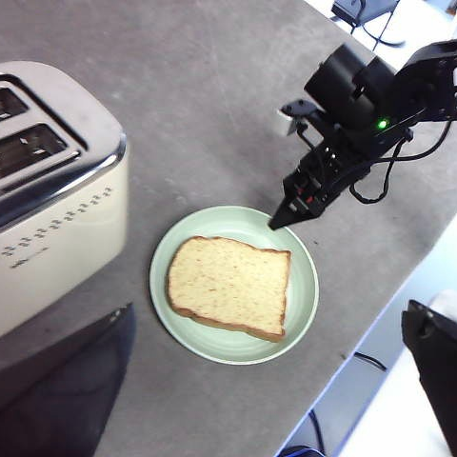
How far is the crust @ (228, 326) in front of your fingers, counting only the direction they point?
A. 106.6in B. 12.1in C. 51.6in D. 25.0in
B

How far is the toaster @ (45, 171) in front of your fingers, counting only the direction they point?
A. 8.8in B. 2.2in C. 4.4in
A

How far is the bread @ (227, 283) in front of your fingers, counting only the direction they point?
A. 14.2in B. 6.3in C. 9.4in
A

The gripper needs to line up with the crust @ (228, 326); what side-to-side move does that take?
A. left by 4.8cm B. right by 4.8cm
A

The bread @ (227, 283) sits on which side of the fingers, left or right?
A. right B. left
B

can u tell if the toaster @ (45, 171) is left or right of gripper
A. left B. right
A

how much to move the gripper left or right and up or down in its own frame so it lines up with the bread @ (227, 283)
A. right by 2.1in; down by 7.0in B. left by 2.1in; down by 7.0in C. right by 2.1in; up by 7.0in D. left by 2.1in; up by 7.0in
B

